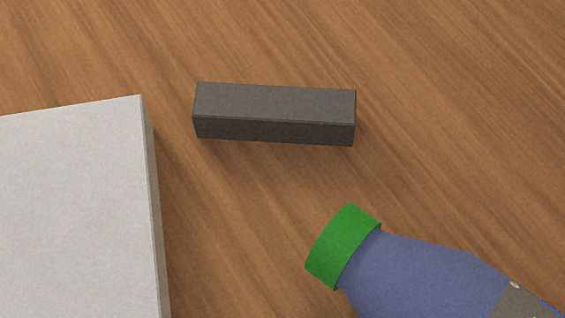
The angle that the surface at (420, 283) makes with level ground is 22°.
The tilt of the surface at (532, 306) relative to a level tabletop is 35°.
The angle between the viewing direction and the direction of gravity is 29°.
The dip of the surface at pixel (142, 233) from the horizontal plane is 0°.
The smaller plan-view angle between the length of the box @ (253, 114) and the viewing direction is 84°.
